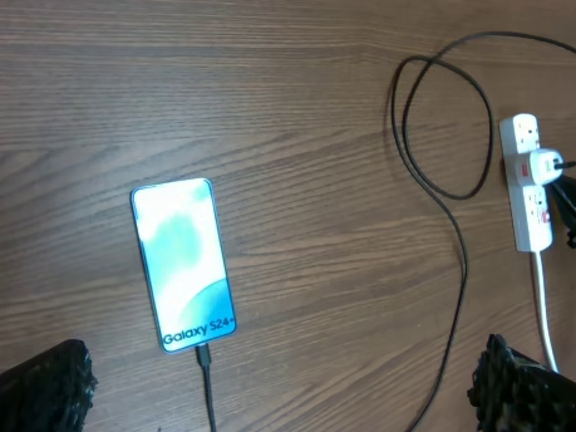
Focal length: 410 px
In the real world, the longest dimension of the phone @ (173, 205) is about 157 mm.
